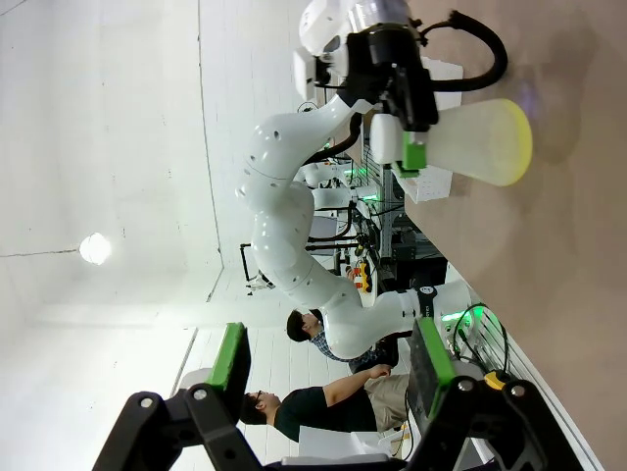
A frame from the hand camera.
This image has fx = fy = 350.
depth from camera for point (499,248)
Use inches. around 20 inches
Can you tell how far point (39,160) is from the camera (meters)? around 3.36 meters
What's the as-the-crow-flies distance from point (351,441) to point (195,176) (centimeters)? around 389 centimeters
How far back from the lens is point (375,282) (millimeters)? around 2144 millimeters
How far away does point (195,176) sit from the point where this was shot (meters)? around 4.35 meters
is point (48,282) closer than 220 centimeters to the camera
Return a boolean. false
